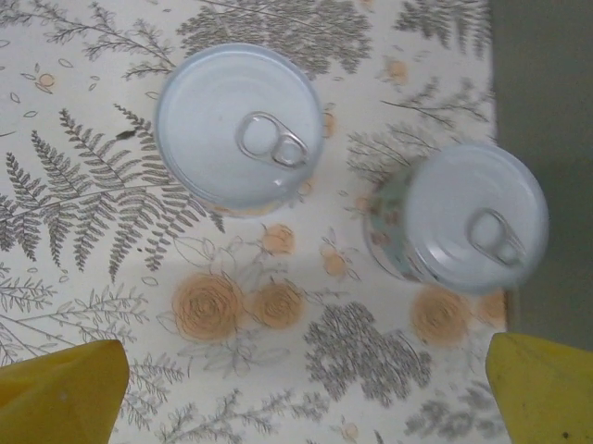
> Quick one: depth of the surface at (35, 352)?
0.197 m.
> I need the actual distance from the teal-labelled tin near (468, 217) to the surface at (545, 333), not the on-screen one.
0.098 m.
> Which is at less depth: the floral floor near (111, 185) or the teal-labelled tin near (468, 217)?
The teal-labelled tin.
> Estimate depth: the surface at (217, 363).
0.211 m.
> Checking: how far is the surface at (288, 368) from the surface at (217, 363)?
0.042 m.
> what's the real distance the floral floor near (111, 185) to the surface at (151, 392)
0.121 m.
